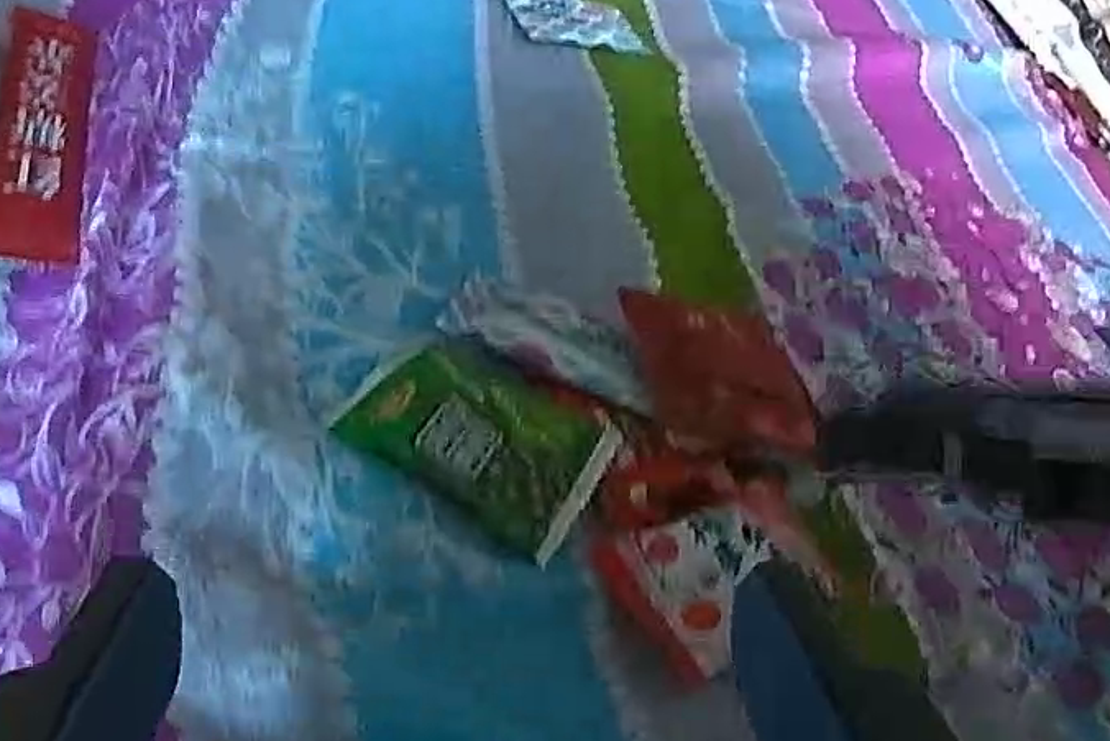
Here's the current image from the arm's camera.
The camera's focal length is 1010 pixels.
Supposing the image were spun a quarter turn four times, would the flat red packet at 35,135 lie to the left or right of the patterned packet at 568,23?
left

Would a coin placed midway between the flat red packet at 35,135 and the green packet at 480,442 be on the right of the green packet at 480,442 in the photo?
no

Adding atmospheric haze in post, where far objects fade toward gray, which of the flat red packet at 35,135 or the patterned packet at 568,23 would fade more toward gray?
the patterned packet

